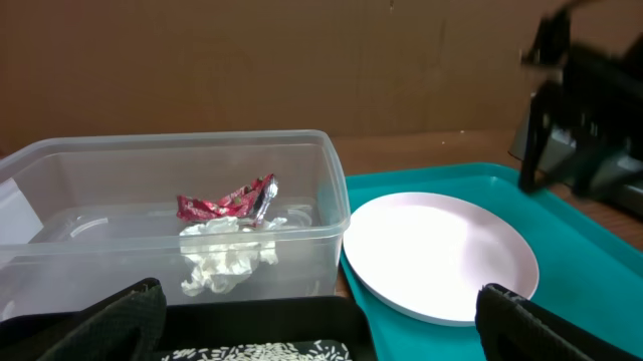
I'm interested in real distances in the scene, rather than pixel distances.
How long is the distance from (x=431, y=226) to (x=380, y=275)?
4.08 inches

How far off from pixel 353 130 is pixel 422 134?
13.7 cm

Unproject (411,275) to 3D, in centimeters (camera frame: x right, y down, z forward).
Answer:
(8.5, 9.0, 31.2)

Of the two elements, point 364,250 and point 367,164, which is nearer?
point 364,250

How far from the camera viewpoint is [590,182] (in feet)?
0.878

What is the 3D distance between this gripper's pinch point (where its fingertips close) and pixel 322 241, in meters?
0.131

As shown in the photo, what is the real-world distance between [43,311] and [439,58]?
62.0cm

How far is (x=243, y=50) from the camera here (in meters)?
0.521

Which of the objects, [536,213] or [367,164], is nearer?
[536,213]

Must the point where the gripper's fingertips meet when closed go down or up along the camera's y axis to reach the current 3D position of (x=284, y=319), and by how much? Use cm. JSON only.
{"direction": "down", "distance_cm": 7.0}

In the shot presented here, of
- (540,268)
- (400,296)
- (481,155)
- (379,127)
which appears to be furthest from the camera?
(379,127)

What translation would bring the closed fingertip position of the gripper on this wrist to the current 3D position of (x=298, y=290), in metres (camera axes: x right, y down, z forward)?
(-0.018, 0.053, 0.164)

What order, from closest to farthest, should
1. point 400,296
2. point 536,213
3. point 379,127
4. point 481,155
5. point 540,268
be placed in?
1. point 400,296
2. point 540,268
3. point 536,213
4. point 481,155
5. point 379,127

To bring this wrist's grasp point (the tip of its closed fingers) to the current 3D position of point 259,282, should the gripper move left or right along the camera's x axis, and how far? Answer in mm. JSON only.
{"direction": "left", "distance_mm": 47}

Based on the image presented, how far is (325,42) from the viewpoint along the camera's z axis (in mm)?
533

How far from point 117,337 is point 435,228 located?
347mm

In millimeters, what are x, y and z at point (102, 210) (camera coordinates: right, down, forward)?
(-258, 33, 379)

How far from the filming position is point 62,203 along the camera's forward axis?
0.357m

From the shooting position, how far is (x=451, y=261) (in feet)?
1.079

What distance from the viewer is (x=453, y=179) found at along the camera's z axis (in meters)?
0.475

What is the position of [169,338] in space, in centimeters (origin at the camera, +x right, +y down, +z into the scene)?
(-11.5, 11.7, 24.2)

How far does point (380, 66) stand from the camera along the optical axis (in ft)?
1.861

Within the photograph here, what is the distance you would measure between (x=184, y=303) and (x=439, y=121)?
560 millimetres

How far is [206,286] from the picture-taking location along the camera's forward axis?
0.239 m

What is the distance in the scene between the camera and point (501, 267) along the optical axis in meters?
0.316

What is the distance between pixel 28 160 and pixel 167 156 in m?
0.125
